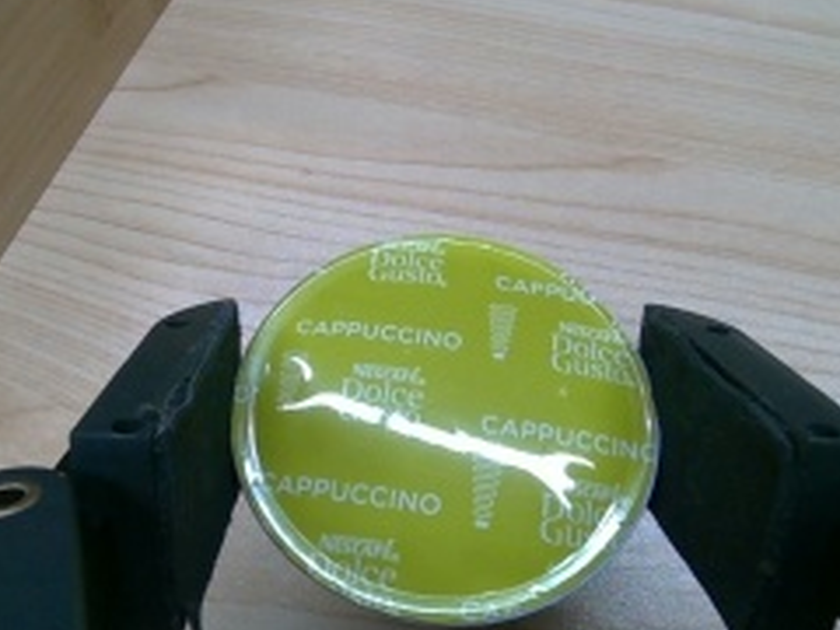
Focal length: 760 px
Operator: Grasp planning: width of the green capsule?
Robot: About 4.5 cm
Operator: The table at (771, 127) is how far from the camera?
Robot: About 17.7 cm
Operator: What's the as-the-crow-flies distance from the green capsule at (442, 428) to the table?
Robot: About 14.1 cm
